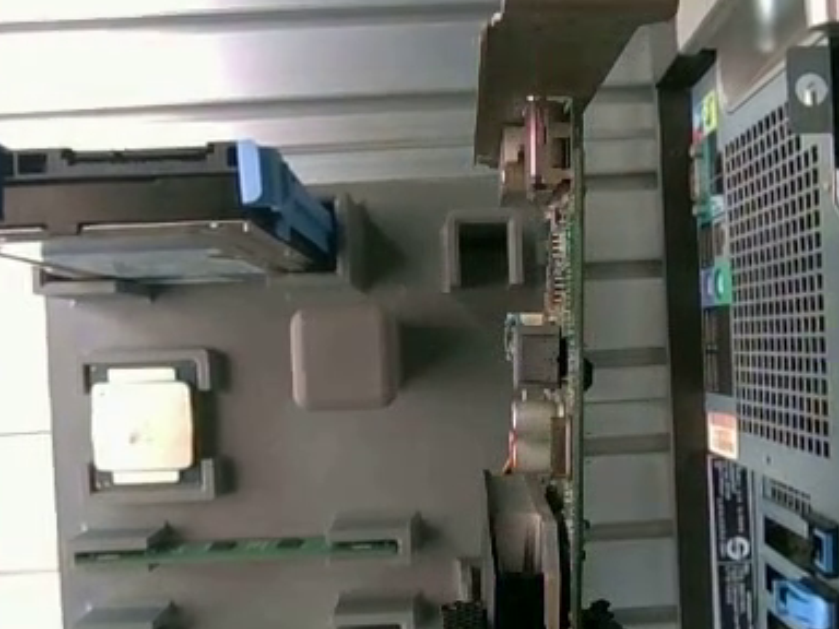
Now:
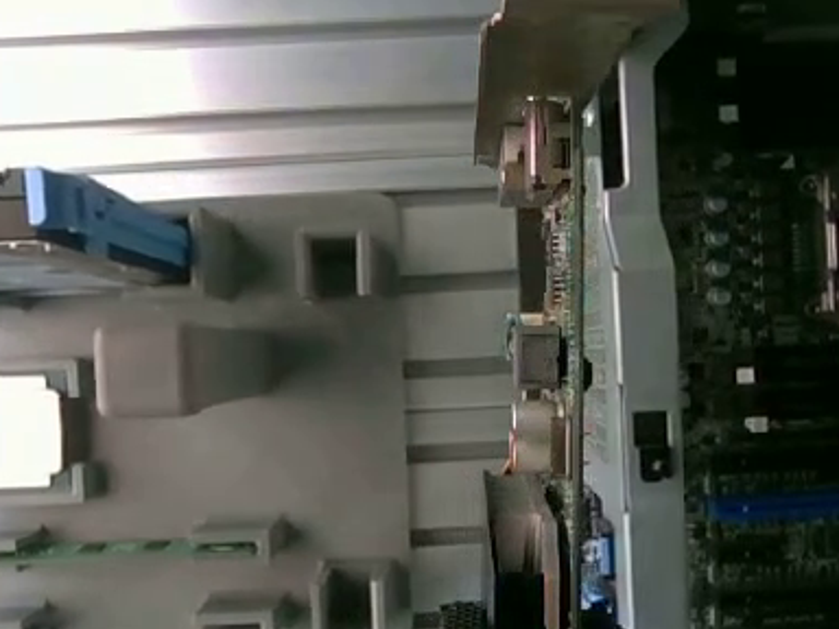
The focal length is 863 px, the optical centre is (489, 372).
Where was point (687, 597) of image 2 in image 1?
out of view
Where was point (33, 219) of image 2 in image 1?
[246, 196]
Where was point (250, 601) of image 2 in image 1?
[386, 601]
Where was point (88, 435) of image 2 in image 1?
[215, 430]
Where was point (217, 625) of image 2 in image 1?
[354, 626]
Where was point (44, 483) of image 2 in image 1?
[173, 479]
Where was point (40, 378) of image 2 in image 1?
[169, 370]
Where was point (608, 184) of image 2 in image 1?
out of view
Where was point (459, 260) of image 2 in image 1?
[598, 249]
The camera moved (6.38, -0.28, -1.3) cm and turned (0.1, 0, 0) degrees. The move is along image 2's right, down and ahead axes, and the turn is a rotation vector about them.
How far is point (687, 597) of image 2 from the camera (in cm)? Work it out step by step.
Same point in image 1: out of view, so can't triangulate
Depth ≈ 24.3 cm
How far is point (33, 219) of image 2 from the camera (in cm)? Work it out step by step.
Same point in image 1: (246, 196)
Lens distortion: small
With the camera's turn undone = (246, 196) rotated by (-0.1, 0, 0) degrees = (246, 198)
Shift in x = 246 − 33 = 213 px
Pixels from centre = 246 − 489 = -243 px
Depth = (focal length × move right − pixels from centre × move ahead) / shift = (863 × 6.38 − (-243) × (-1.3)) / 213 = (5505.94 − 315.9) / 213 = 5190.04 / 213 = 24.4 cm
